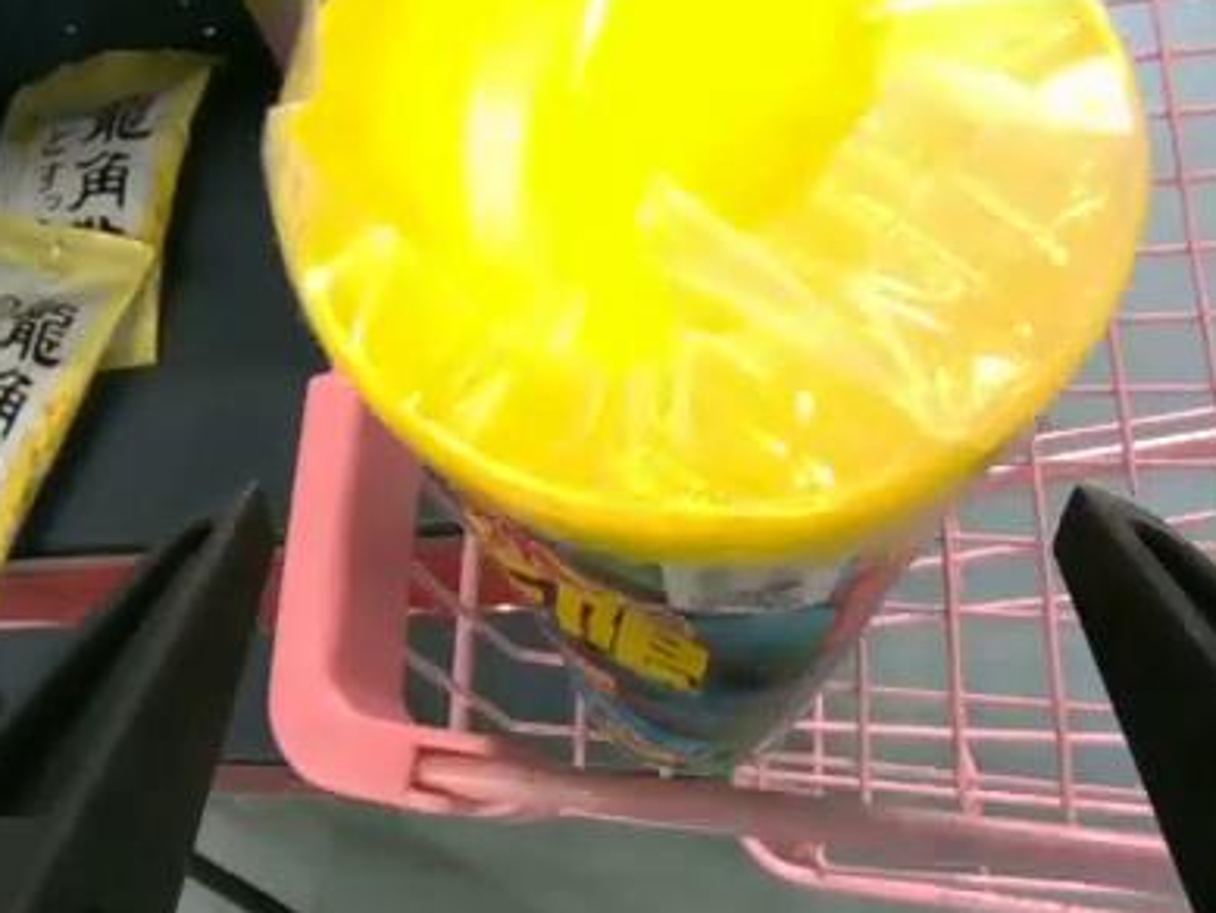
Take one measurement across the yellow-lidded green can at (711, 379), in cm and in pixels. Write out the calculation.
Real size ≈ 5.0 cm
Opposite edges: (351, 379), (1064, 379)
Size in pixels = 1064 − 351 = 713 px
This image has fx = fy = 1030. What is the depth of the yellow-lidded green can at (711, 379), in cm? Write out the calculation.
Depth = focal length × real size ÷ size in pixels = 1030 × 5.0 ÷ 713 = 7.2 cm
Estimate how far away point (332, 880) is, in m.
0.95
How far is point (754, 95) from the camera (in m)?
0.07
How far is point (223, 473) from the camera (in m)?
0.46
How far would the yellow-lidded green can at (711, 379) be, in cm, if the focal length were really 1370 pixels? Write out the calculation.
Depth = focal length × real size ÷ size in pixels = 1370 × 5.0 ÷ 713 = 9.6 cm
